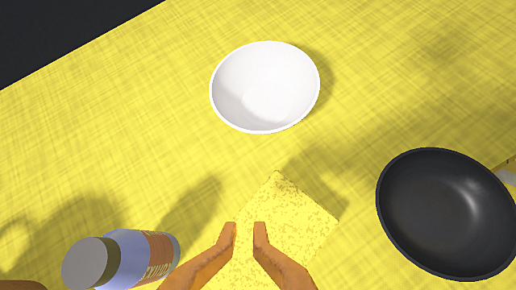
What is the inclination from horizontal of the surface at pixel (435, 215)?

0 deg

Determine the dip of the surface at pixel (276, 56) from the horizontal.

59 deg

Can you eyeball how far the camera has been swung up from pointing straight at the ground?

23 deg

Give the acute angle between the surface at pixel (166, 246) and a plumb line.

0 deg

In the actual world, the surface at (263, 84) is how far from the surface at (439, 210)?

22 centimetres

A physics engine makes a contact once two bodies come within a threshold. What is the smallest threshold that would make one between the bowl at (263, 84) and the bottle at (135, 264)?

12 centimetres

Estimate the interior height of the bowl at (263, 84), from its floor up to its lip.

4 centimetres

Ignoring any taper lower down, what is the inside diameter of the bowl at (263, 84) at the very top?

11 centimetres

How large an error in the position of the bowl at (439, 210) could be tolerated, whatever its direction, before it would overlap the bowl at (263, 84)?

8 centimetres

